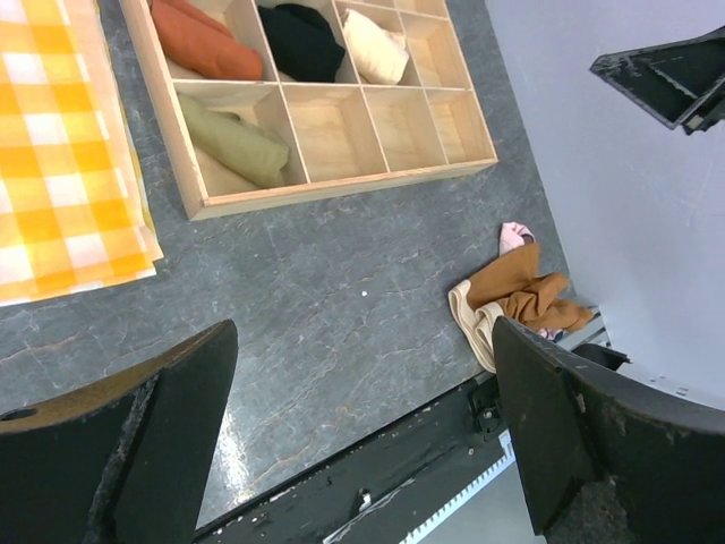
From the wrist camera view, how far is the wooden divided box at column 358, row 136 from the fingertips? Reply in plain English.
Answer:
Estimated at 0.429 m.
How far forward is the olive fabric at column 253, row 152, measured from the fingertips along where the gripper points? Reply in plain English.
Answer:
The olive fabric at column 253, row 152 is 0.278 m ahead.
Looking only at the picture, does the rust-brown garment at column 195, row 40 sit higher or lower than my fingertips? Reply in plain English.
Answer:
In the picture, the rust-brown garment at column 195, row 40 appears higher than the fingertips.
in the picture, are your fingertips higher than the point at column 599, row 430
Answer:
Yes.
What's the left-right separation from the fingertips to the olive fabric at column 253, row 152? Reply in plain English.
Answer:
0.108 m left, approximately.
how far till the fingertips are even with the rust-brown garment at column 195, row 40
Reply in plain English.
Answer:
I'd say 0.348 m.
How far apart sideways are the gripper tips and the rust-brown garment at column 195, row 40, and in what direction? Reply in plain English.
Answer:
Roughly 0.159 m left for the rust-brown garment at column 195, row 40.
